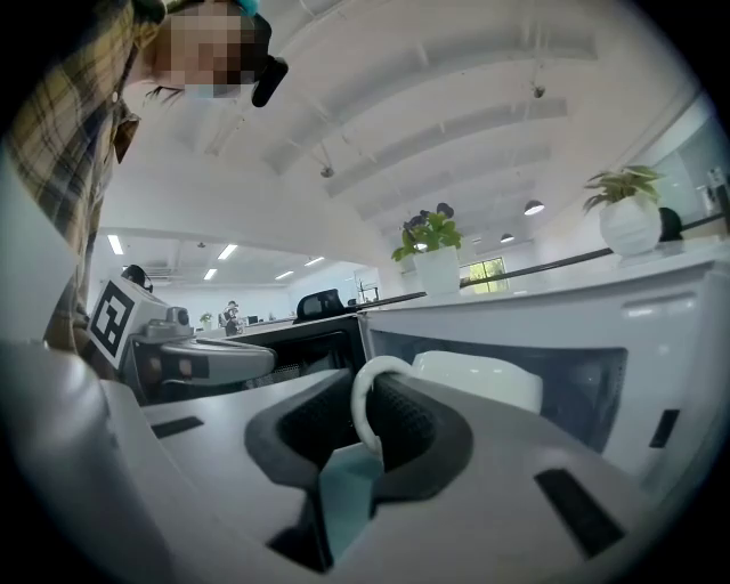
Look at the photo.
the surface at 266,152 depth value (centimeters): 205
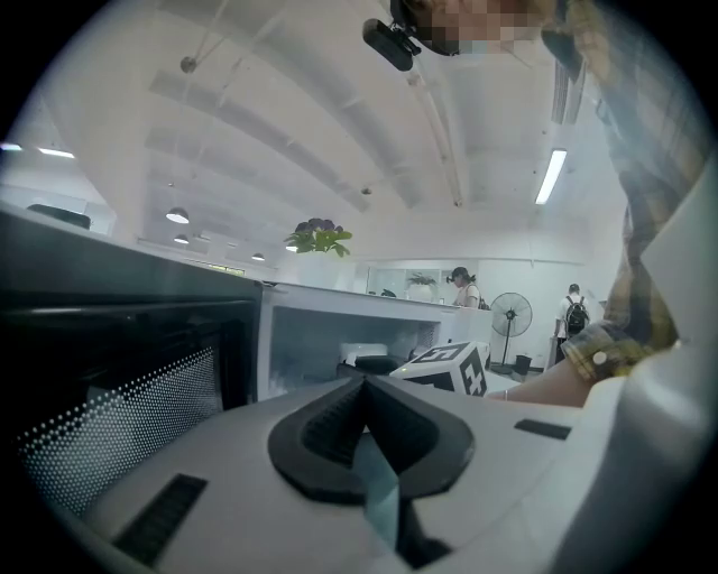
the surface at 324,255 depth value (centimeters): 31
